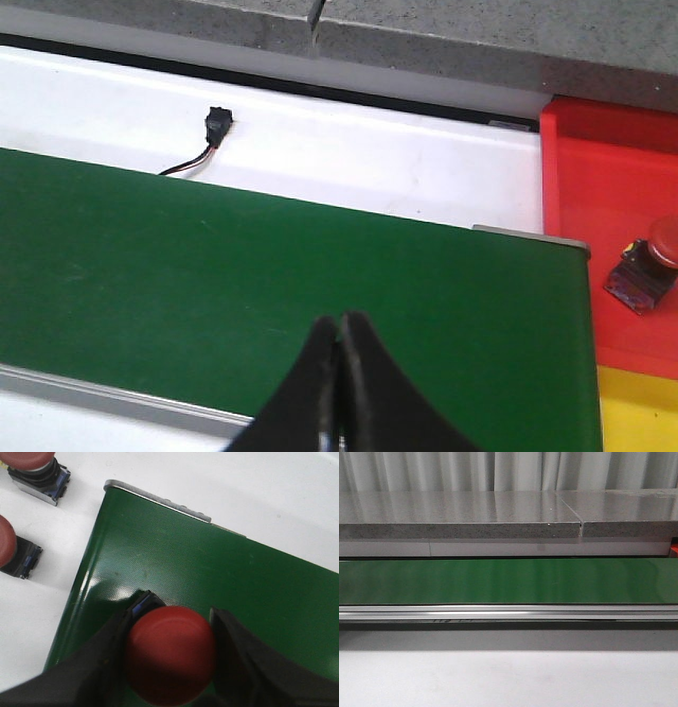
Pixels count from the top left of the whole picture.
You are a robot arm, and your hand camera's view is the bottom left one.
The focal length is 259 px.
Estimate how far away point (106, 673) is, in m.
0.079
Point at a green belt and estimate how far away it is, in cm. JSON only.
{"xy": [222, 590], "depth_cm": 19.5}
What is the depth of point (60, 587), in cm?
23.0
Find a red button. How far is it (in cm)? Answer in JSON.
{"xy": [171, 657], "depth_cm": 10.1}
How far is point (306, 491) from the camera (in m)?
0.309
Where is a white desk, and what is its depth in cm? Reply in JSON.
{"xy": [48, 610], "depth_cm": 22.6}
